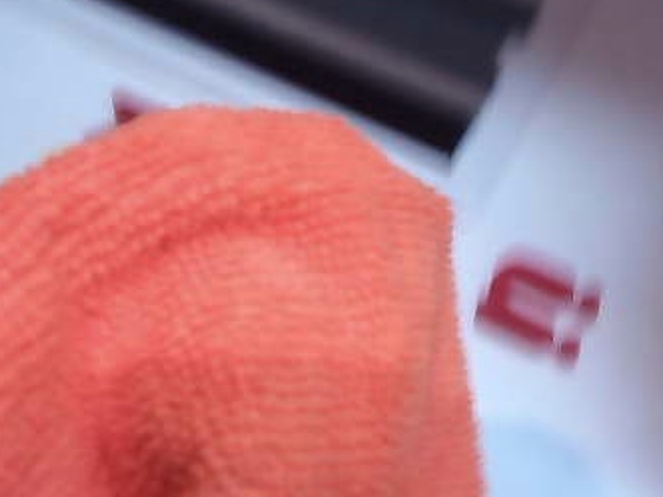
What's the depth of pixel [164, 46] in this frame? 11.5 inches.
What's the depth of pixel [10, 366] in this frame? 3.5 inches.
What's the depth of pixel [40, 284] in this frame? 3.6 inches.
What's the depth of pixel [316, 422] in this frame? 3.7 inches.
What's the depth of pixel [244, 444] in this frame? 3.5 inches.
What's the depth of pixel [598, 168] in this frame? 10.5 inches.
